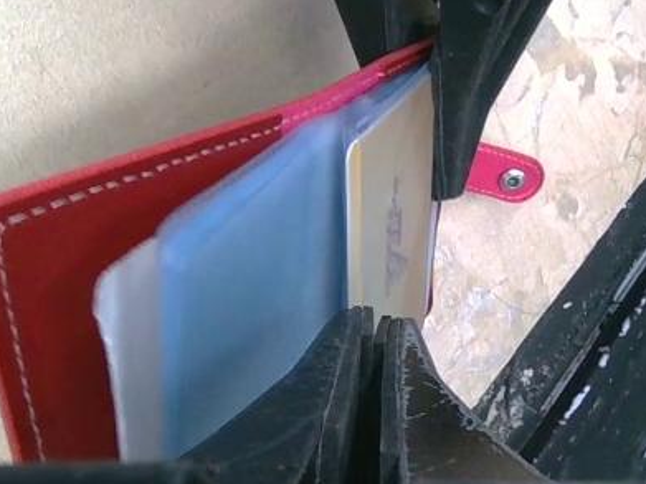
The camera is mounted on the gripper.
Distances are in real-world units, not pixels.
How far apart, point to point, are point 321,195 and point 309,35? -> roughly 12.8 cm
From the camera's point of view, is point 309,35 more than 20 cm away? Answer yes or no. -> yes
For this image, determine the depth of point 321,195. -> roughly 14.2 cm
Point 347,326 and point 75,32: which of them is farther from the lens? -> point 75,32
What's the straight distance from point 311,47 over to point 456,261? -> roughly 9.7 cm
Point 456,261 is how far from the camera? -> roughly 27.3 cm
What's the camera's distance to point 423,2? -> roughly 18.2 cm
